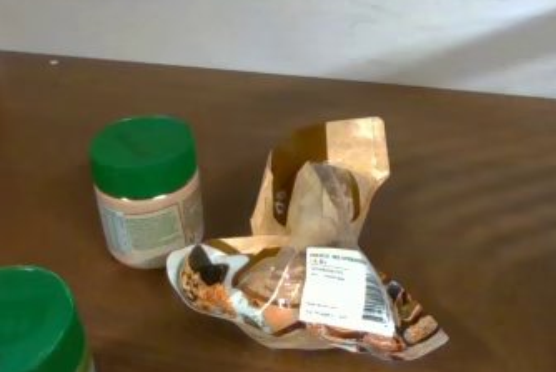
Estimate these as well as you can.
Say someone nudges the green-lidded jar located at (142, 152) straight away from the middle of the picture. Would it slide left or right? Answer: left
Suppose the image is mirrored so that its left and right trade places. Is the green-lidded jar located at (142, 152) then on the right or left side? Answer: right
